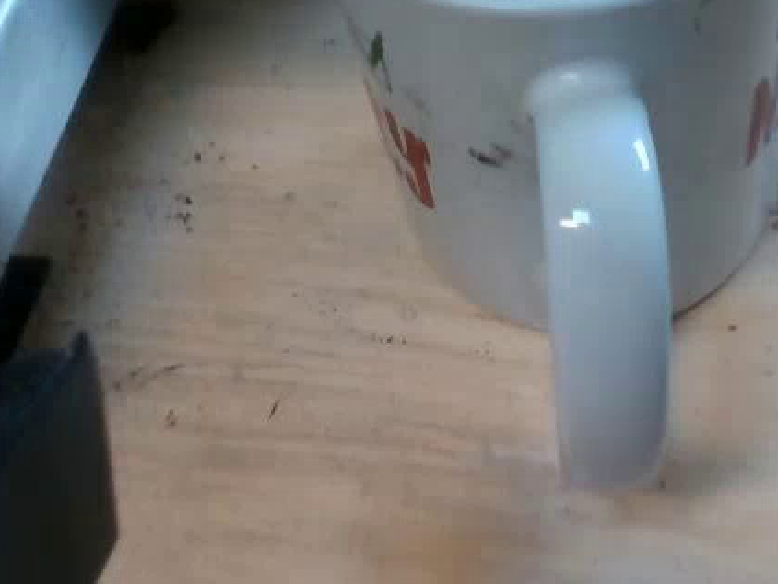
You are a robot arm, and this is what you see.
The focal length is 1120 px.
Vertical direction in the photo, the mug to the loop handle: down.
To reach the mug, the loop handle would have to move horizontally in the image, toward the left.
